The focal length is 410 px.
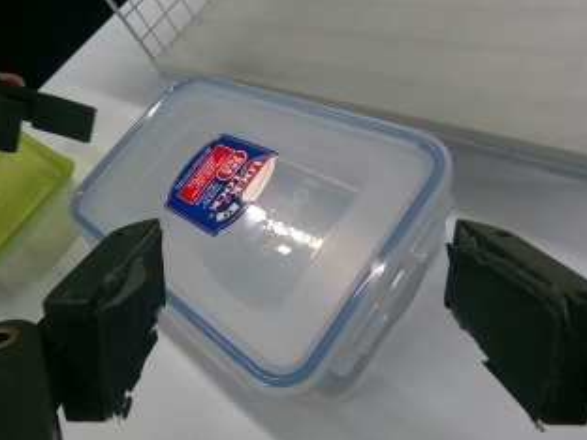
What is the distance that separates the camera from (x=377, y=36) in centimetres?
30.6

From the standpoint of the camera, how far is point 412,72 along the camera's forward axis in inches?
10.87

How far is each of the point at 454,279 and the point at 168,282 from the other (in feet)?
0.419

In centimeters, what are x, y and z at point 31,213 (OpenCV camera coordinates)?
(-19.1, -0.5, 28.6)

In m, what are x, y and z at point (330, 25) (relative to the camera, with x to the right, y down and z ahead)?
(0.029, -0.158, 0.333)

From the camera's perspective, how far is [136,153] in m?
0.242

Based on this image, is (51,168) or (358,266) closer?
(358,266)

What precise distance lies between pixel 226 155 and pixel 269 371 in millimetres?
111

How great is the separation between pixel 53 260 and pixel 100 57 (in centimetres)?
28.7

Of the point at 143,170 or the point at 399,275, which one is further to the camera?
the point at 143,170

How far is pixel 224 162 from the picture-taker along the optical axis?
0.678ft

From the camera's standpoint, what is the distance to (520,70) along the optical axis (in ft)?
0.810

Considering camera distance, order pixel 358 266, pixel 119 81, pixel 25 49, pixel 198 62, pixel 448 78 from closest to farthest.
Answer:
pixel 358 266 < pixel 448 78 < pixel 198 62 < pixel 119 81 < pixel 25 49

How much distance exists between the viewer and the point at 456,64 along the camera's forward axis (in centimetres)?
26.7

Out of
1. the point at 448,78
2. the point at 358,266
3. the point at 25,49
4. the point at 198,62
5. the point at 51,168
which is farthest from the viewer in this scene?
the point at 25,49

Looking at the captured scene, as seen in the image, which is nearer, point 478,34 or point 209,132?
point 209,132

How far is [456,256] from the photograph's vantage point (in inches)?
3.75

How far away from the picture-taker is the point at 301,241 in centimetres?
16.9

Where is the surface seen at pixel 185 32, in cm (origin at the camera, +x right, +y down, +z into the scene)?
(-11.2, -19.3, 41.4)

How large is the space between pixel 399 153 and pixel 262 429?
15.0 centimetres

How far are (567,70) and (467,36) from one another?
2.62 inches

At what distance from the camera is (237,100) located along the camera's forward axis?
0.764ft

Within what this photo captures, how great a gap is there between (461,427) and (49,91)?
54.3cm
